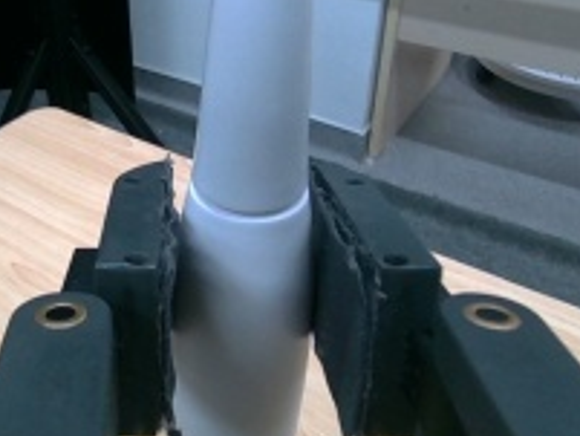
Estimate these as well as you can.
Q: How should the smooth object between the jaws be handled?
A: Grip it gently but firmly on both sides and keep it upright, since its smooth, tapered surface could slip.
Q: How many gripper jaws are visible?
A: Two jaws
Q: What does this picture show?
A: A black two-jawed gripper has its jaws on either side of a smooth, pale grey tapered object above a light wood-grain table.
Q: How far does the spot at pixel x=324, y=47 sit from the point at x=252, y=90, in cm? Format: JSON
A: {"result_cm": 146}
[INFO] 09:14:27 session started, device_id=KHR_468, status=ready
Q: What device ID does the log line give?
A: KHR_468
